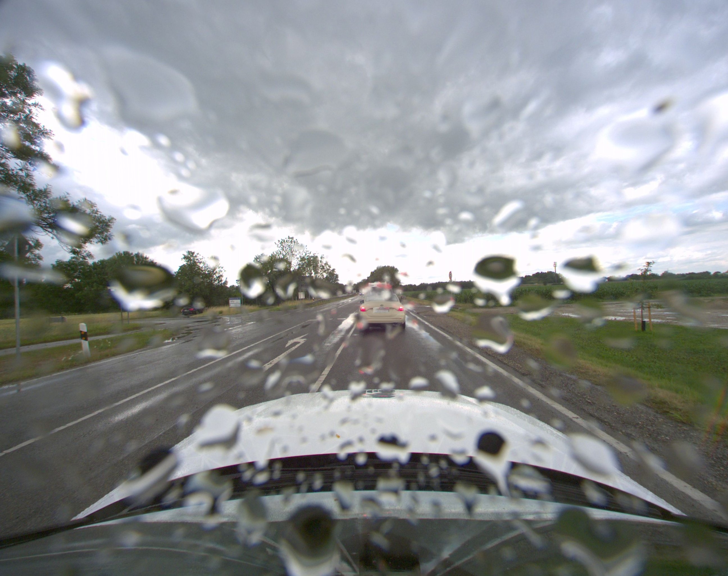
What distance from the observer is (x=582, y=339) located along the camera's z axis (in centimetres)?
976

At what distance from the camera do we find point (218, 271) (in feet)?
176

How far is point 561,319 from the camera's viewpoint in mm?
14692

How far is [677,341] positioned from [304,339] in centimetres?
1181

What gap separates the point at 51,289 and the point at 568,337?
71.3m

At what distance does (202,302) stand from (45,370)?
4843 cm

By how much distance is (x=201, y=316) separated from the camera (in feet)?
103

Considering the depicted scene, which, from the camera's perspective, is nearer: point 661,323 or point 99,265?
point 661,323

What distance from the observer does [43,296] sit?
1827 inches

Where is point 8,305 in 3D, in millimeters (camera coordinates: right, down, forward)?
(-61009, 3085, 46136)

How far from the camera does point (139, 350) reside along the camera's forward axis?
828 cm

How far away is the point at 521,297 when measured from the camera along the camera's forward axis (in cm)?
3026

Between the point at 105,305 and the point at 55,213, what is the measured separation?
53.2 metres

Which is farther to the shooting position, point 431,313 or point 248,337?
point 431,313

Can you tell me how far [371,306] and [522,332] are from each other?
5.76m

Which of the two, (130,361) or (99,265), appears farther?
(99,265)

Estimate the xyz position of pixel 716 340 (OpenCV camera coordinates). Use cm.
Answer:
(1070, 163, 838)

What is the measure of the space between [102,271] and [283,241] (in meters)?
32.9

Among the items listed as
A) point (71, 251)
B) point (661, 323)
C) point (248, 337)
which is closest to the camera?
point (248, 337)

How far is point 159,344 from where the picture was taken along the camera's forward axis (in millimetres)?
9366

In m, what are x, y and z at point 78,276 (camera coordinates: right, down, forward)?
(-53.42, -1.89, 50.12)

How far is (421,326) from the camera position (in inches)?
443

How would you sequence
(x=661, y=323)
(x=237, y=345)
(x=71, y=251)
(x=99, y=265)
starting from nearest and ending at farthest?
(x=237, y=345) → (x=661, y=323) → (x=71, y=251) → (x=99, y=265)
